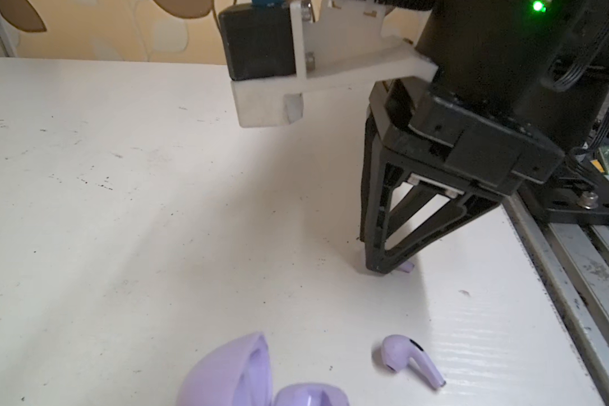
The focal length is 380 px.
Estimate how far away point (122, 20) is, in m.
0.60
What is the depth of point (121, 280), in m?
0.23
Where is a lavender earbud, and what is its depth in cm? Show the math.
Position in the image: (402, 349)
Edges: (381, 345), (439, 371)
Apparent size = √((439 − 381)² + (371 − 345)²) = 64 px
Physical size ≈ 2.9 cm
Depth = focal length × physical size ÷ apparent size = 380 × 2.9 ÷ 64 = 17.2 cm
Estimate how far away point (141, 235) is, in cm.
25.8
